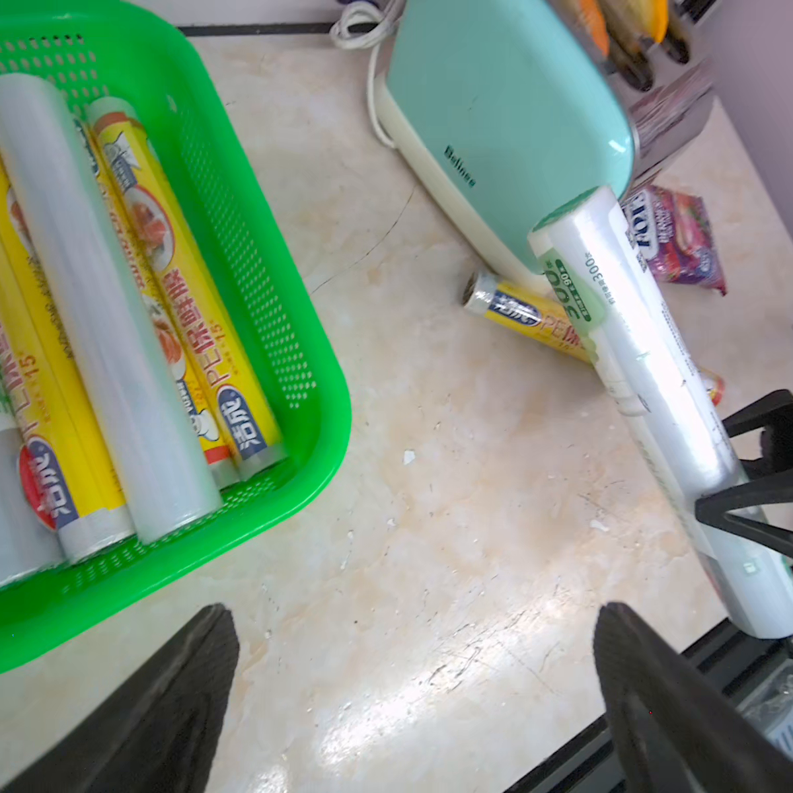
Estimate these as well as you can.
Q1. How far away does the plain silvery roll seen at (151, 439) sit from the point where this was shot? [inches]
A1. 10.4 inches

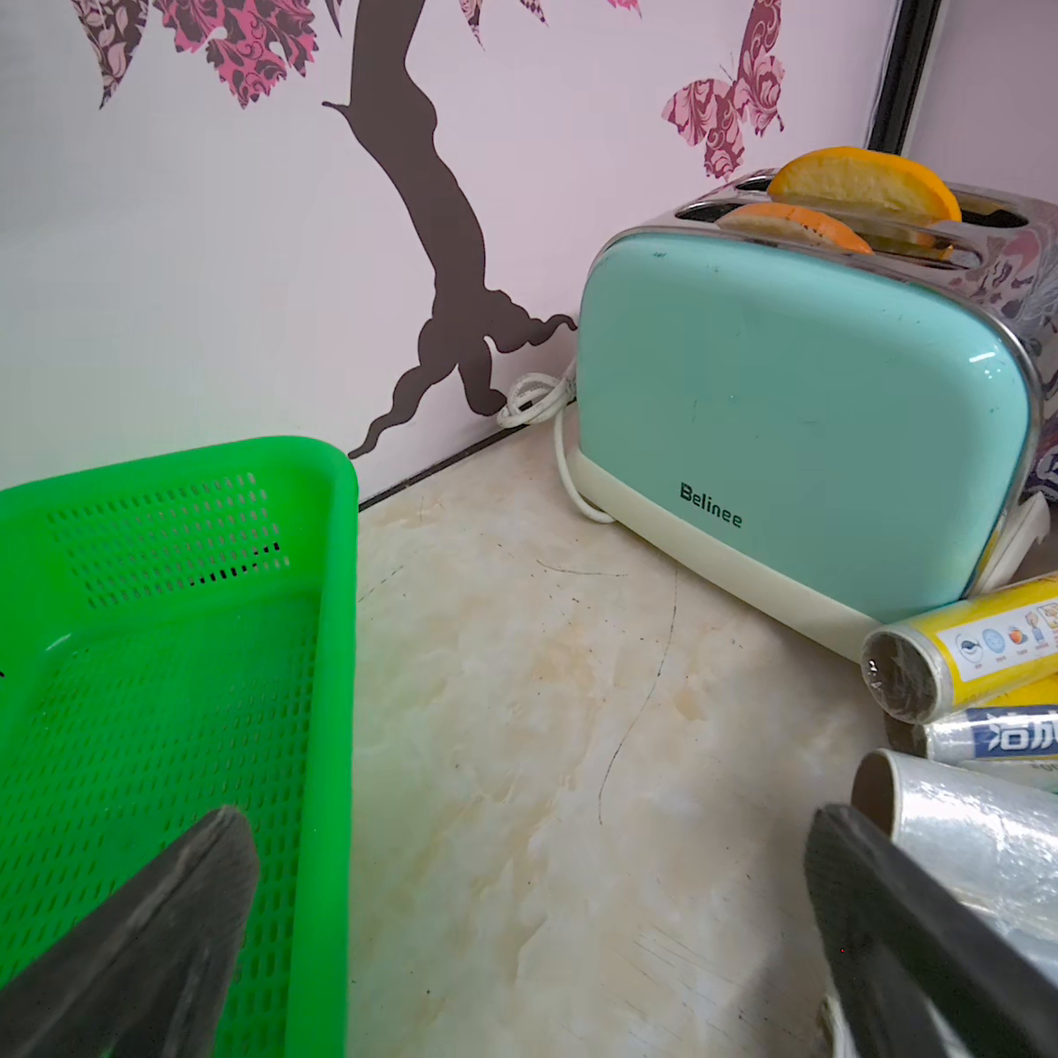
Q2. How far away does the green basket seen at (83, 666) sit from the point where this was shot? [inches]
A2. 14.7 inches

